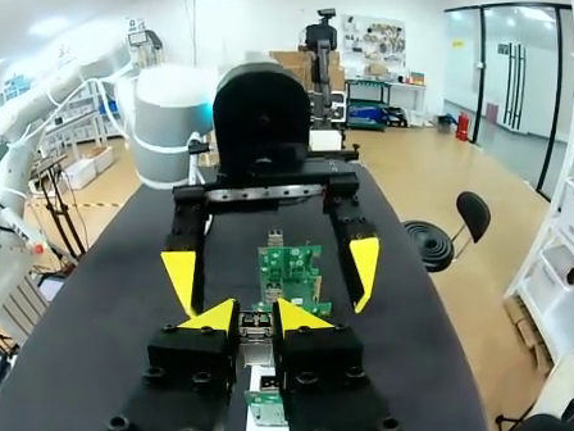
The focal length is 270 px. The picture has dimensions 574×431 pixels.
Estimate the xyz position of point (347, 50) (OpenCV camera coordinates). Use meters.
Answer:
(0.994, -2.544, 3.590)

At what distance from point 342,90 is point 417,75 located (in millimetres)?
1594

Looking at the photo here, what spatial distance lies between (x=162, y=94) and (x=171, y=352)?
0.287m

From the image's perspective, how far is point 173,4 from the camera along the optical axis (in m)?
2.923

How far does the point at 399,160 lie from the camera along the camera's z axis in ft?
9.122

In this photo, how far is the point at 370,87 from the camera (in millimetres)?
3809

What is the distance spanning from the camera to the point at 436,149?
312.4 cm

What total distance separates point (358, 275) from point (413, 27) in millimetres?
4899

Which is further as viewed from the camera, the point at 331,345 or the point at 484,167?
the point at 484,167

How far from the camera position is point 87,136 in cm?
376.9

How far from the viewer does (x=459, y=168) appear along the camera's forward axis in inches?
102.80

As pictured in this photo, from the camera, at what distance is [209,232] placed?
54.0cm

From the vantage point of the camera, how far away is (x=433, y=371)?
0.269 metres

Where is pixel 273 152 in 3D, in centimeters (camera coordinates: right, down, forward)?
(-1.0, -4.7, 19.6)

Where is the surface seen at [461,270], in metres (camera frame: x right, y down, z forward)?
(1.088, 0.344, 1.405)

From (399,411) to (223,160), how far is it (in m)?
0.324

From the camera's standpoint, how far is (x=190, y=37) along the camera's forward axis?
3.265 m

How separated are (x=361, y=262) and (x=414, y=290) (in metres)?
0.316

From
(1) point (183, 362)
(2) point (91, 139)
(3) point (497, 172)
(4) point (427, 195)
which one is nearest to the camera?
(1) point (183, 362)

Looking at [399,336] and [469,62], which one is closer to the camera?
[399,336]

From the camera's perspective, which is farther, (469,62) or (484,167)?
(469,62)

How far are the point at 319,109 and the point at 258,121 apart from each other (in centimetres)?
264.0

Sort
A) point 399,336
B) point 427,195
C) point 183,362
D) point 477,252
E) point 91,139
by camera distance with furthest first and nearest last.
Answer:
point 91,139
point 427,195
point 477,252
point 399,336
point 183,362
